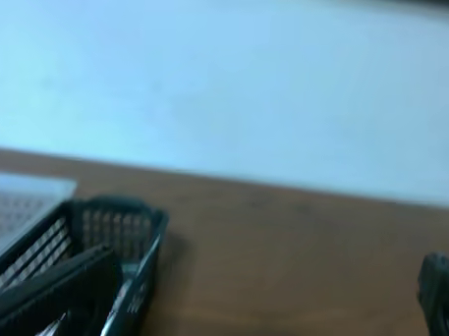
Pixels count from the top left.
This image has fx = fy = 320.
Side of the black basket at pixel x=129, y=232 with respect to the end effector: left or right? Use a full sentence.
In this image, the black basket at pixel x=129, y=232 sits on the gripper's left.
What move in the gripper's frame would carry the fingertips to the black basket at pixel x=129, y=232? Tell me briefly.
Shift 16.6 centimeters left, 16.7 centimeters down and 23.5 centimeters forward.
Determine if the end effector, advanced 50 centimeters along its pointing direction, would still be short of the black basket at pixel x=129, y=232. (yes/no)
no
